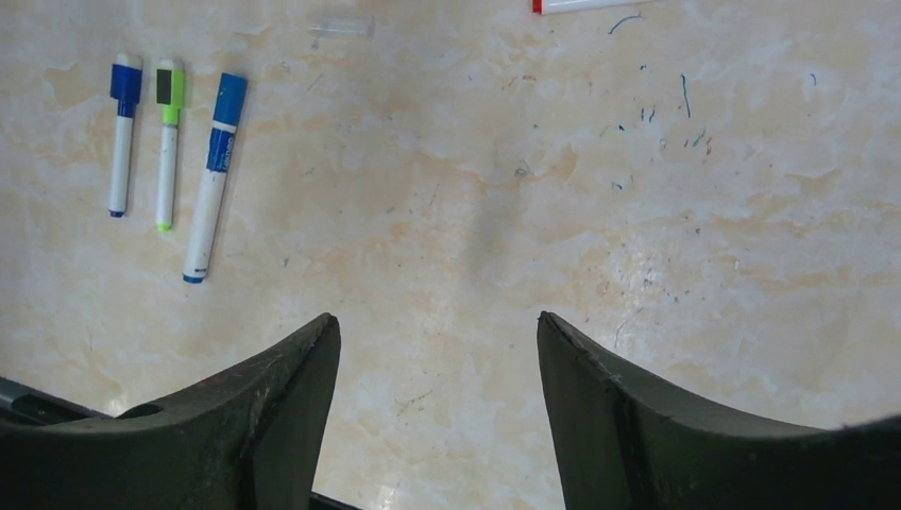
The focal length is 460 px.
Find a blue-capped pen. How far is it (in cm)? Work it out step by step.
Pixel: (233, 84)
Opposite edges: (193, 282), (235, 75)
Apparent span = sqrt((235 - 193)^2 + (282 - 75)^2) = 211 px
True span ≈ 14.2 cm
Distance from the camera = focal length * true span / apparent span = 460 * 14.2 / 211 = 31.0 cm
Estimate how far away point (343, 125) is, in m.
0.296
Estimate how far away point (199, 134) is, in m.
0.313
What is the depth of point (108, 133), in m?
0.324
